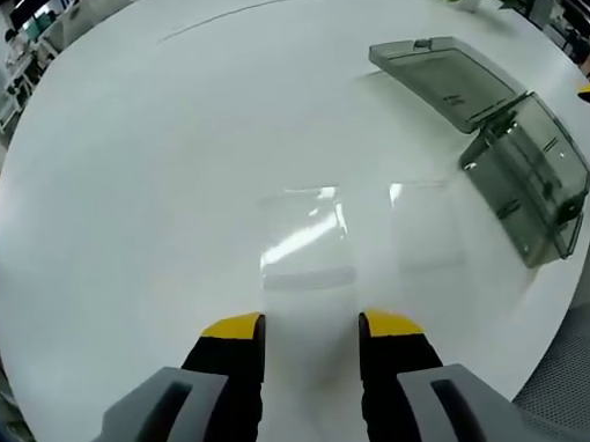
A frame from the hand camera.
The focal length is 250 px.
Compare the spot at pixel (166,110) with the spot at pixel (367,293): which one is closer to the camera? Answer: spot at pixel (367,293)
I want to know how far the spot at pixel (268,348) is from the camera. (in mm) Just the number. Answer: 121
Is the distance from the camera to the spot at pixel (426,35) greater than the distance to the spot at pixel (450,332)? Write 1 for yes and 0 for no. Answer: 1
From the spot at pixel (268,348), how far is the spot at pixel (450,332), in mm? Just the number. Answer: 110
